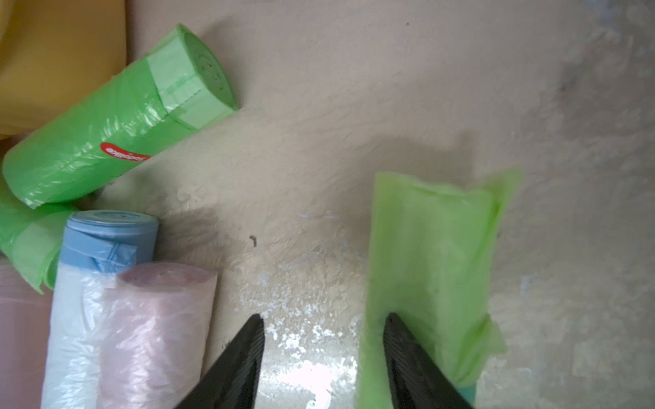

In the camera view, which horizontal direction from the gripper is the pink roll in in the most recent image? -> left
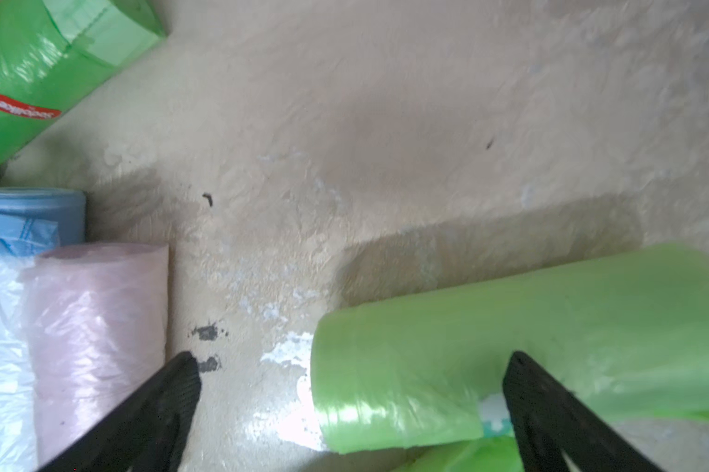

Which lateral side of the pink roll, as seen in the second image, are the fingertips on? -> right
